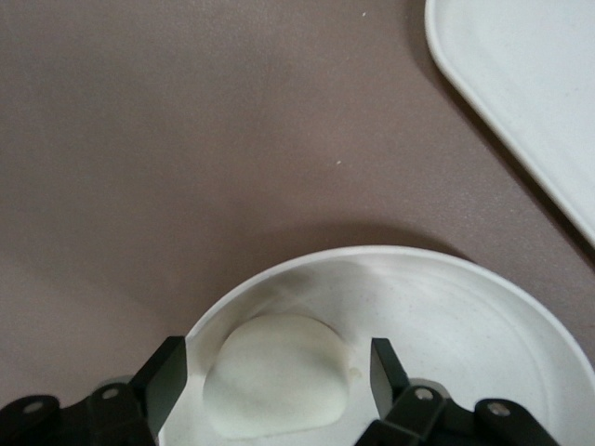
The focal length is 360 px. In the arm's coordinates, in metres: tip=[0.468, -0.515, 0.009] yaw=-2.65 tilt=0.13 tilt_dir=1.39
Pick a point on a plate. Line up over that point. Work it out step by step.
Plate: at (468, 332)
Spot straight below the gripper: (277, 363)
Offset right in the picture ≈ 0.087 m
Offset up in the picture ≈ 0.011 m
Picture right, in the arm's axes = (cos(yaw), sin(yaw)) = (cos(-2.65), sin(-2.65)) = (-0.882, -0.472)
Picture up, in the arm's axes = (-sin(yaw), cos(yaw)) = (0.472, -0.882)
Move = offset right × picture right + offset up × picture up = 0.087 × (-0.882, -0.472) + 0.011 × (0.472, -0.882) = (-0.072, -0.051) m
New position = tip + move = (0.468, -0.515) + (-0.072, -0.051) = (0.396, -0.566) m
Distance to move = √((-0.072)² + (-0.051)²) = 0.088 m
Lined up already (within 0.02 m)? 0.088 ≥ 0.02, so no
